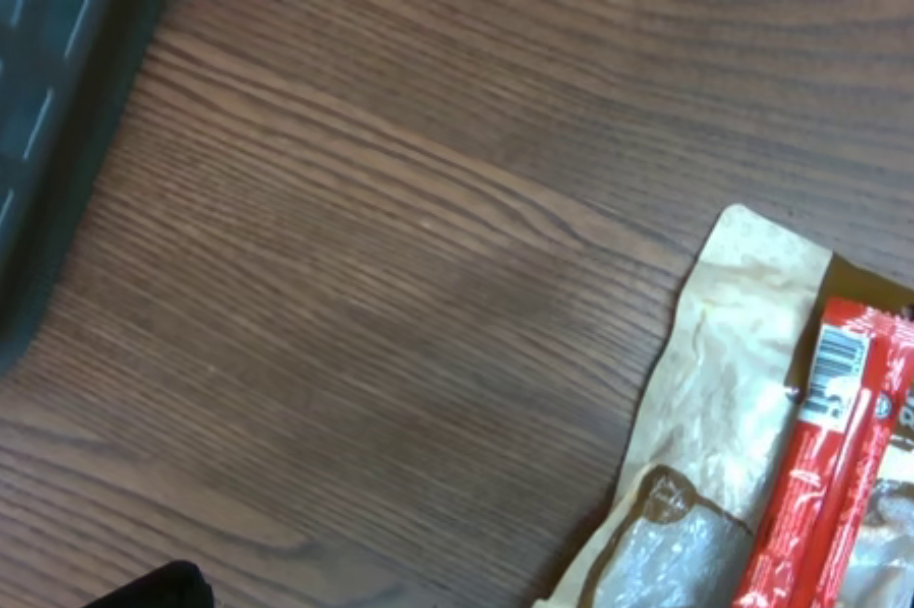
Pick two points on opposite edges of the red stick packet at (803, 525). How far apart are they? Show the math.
Real span ≈ 2.8 cm
Endpoints: (765, 513), (854, 542)
Span in pixels = √((854 - 765)² + (542 - 513)²) = 94 px
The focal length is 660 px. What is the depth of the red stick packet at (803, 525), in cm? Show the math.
Depth = focal length × real span / span in pixels = 660 × 2.8 / 94 = 19.7 cm
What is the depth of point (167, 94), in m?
0.27
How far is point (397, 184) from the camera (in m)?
0.26
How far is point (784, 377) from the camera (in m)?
0.23
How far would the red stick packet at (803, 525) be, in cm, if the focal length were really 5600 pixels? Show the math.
Depth = focal length × real span / span in pixels = 5600 × 2.8 / 94 = 166.8 cm
